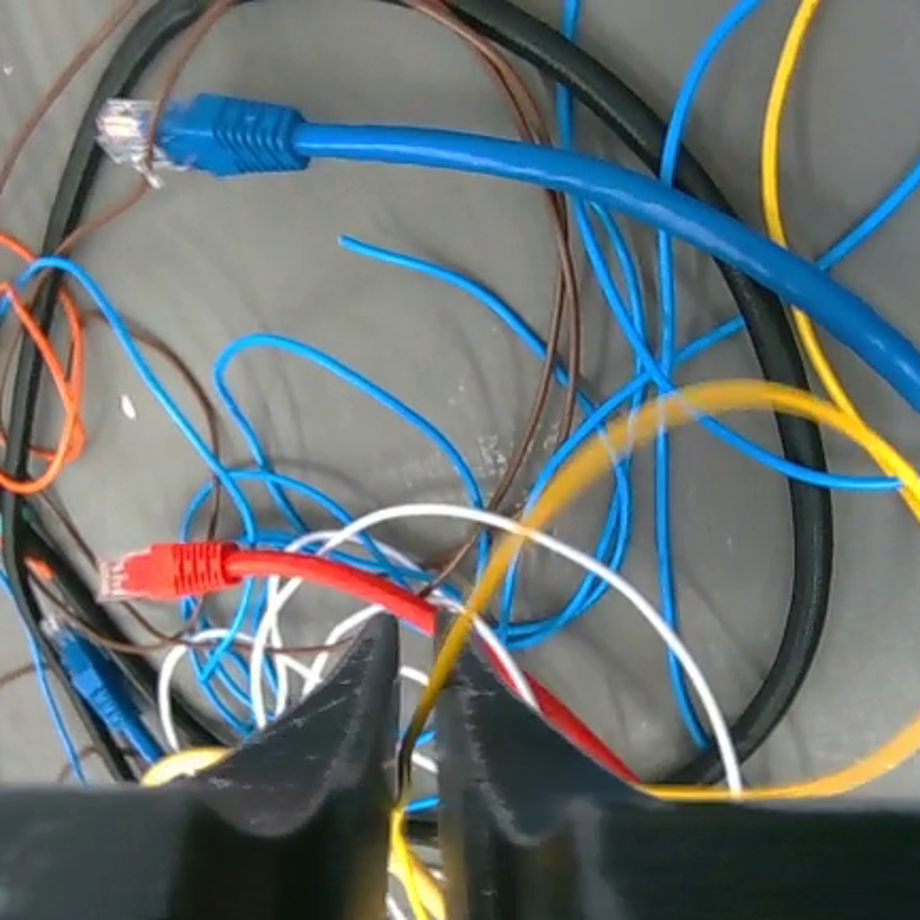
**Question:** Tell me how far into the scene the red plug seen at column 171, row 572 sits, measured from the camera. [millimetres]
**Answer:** Roughly 204 millimetres.

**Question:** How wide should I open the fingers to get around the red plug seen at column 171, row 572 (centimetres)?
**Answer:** Roughly 1.4 centimetres.

